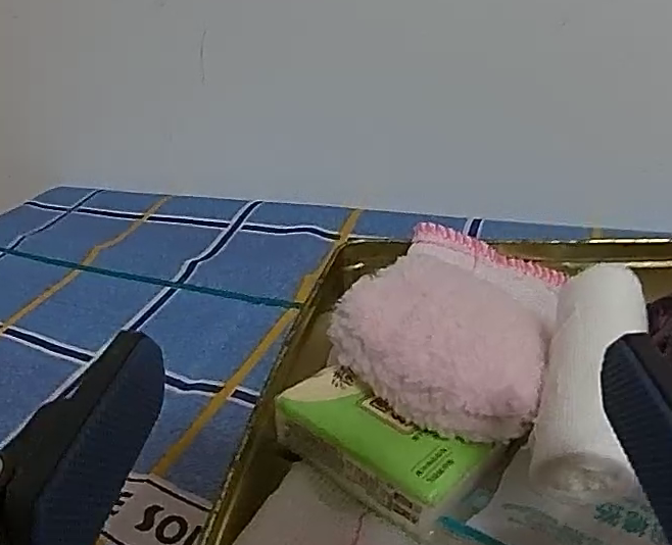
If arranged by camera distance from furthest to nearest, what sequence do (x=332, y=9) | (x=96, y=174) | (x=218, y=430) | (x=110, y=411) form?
1. (x=96, y=174)
2. (x=332, y=9)
3. (x=218, y=430)
4. (x=110, y=411)

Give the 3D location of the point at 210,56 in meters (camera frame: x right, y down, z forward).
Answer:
(-0.102, -0.169, 0.473)

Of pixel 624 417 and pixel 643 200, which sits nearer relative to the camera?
pixel 624 417

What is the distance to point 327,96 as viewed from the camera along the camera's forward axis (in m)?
0.45

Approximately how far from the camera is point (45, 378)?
353 mm

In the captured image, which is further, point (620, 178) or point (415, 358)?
point (620, 178)

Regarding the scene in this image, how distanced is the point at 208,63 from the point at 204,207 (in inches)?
4.91

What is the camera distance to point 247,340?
1.231ft

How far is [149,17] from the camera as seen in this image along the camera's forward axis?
47.8 cm

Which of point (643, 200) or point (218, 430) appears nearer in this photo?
point (218, 430)

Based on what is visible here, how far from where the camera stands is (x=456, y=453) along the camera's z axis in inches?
8.19

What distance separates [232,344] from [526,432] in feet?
0.68

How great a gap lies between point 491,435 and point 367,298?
0.224ft

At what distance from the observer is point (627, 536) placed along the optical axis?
0.590 ft

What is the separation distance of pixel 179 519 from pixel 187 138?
353 mm

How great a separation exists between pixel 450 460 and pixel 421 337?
0.146 ft

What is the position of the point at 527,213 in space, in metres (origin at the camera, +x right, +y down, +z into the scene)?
(0.136, -0.040, 0.433)

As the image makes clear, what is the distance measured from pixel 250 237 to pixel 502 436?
0.32m

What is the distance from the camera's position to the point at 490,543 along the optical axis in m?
0.19

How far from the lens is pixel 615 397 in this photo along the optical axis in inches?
4.14

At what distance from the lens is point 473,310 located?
0.23 meters

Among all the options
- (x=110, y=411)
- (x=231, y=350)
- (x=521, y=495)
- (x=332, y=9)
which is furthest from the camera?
(x=332, y=9)

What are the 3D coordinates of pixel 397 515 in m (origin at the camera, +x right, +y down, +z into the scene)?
(0.020, 0.086, 0.208)
